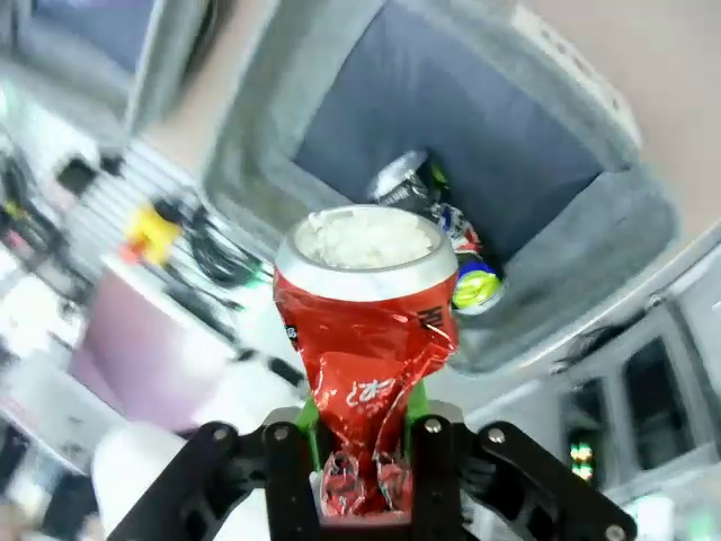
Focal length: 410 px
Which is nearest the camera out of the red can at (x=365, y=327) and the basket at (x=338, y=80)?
The red can.
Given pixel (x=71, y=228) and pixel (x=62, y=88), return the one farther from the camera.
Pixel (x=71, y=228).
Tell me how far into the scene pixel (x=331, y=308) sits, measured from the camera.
10.9 cm.
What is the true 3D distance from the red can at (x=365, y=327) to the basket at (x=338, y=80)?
23.9 cm.
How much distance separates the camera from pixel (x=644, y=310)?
118.7 cm.
